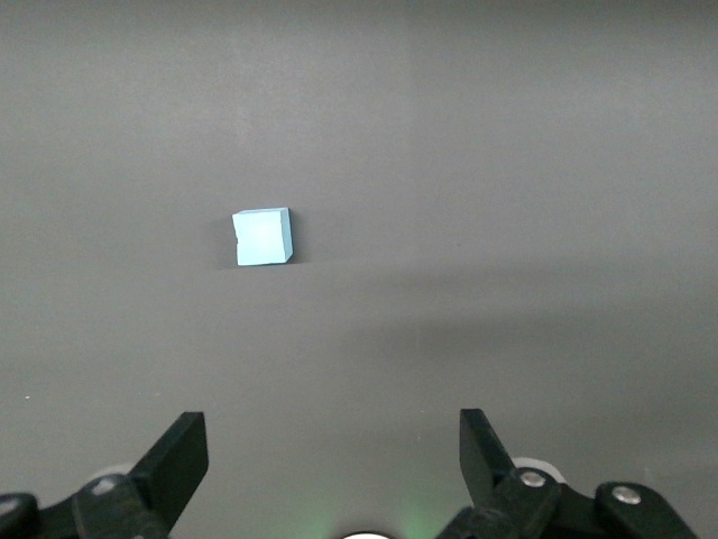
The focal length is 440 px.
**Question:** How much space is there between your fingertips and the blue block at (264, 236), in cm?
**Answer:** 38.0 cm

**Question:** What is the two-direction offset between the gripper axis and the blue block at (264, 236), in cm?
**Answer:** left 10.6 cm, then up 7.6 cm

